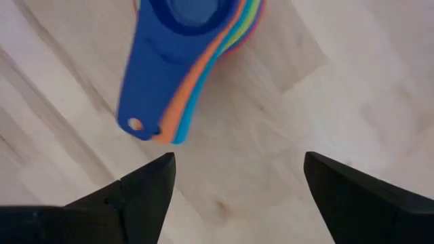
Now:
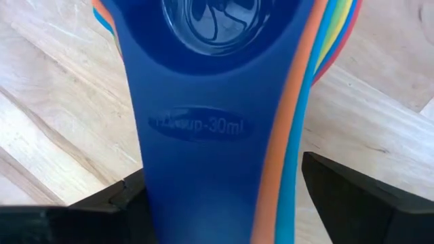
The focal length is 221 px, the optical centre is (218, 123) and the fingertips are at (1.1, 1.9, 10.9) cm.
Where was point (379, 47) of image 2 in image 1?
[278, 52]
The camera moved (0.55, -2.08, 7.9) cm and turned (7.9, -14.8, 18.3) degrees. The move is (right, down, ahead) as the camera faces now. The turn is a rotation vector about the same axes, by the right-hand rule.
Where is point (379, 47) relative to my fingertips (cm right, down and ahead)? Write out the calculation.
In image 1: (278, 52)
Lens distortion: small
Without the rotation = (278, 52) rotated by (-7.9, 14.8, -18.3) degrees = (317, 54)
Shift in x = 317 - 379 = -62 px
Pixels from centre = 317 - 218 = 99 px
Depth = (focal length * move right - pixels from centre * move ahead) / shift = (221 * 0.55 - 99 * 7.9) / (-62) = (121.55 - 782.1) / (-62) = -660.55 / (-62) = 10.7 cm
Right of the camera: about 8.0 cm
Down from the camera: about -3.7 cm
Offset = (right, down, depth) - fingertips = (8.0, -3.7, 10.7) - (1.1, 1.9, 10.9) = (6.9, -5.6, -0.2) cm
Between the fingers? no
